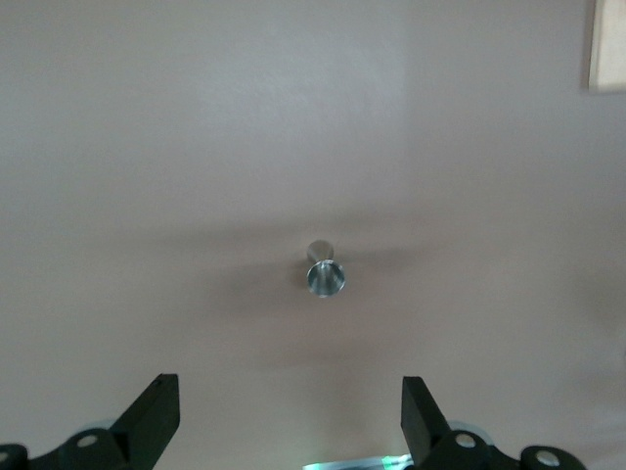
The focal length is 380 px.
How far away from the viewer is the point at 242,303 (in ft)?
1.945

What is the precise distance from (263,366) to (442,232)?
360mm

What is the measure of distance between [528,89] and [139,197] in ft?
1.907

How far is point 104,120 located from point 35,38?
0.401 ft

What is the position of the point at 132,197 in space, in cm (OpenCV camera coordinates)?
(-26.3, -6.0, 54.1)

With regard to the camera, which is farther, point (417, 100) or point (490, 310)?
point (490, 310)

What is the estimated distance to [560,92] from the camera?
0.545 metres

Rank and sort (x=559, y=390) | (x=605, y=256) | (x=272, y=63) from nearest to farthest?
(x=272, y=63) < (x=605, y=256) < (x=559, y=390)

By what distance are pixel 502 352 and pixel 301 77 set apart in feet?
1.816

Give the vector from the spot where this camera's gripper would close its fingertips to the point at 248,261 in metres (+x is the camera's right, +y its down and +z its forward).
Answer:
(-0.092, -0.028, 0.413)

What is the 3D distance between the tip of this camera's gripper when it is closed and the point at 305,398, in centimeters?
52.3

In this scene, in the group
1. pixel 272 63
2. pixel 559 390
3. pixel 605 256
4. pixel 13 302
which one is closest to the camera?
pixel 272 63

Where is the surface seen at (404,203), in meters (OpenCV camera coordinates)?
(0.133, -0.054, 0.572)

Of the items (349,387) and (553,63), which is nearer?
(553,63)

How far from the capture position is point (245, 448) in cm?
66.0

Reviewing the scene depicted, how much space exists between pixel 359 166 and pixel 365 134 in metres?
0.046

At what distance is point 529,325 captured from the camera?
638 mm

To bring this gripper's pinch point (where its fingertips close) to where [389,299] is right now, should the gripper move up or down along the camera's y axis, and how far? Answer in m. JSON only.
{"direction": "down", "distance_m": 0.034}

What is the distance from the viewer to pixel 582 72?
54.0 centimetres

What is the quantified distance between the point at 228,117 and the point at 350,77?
178 mm

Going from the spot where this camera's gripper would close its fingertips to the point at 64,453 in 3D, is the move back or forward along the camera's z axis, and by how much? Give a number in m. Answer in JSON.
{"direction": "back", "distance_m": 0.061}

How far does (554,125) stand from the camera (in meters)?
0.557

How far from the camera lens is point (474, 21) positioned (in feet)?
1.687

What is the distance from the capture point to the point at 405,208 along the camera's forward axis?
1.882ft

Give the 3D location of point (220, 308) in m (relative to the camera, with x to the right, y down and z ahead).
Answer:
(-0.150, 0.109, 0.592)

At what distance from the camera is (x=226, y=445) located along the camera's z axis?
655 mm

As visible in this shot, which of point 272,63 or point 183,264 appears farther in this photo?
point 183,264
